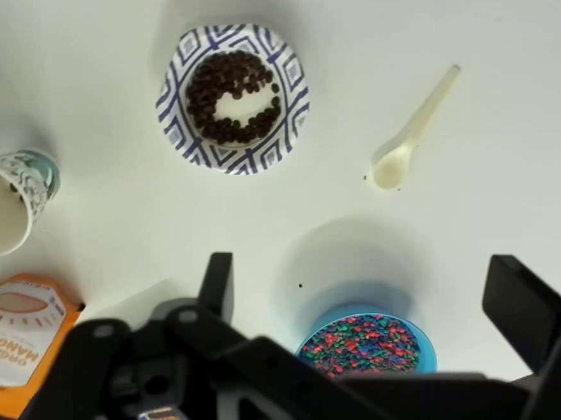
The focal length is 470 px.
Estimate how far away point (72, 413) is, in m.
0.083
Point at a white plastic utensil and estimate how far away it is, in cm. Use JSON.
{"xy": [392, 165], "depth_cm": 52.2}
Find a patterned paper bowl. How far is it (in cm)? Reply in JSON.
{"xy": [242, 159], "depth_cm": 49.3}
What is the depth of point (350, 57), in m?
0.480
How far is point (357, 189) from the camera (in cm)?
53.4
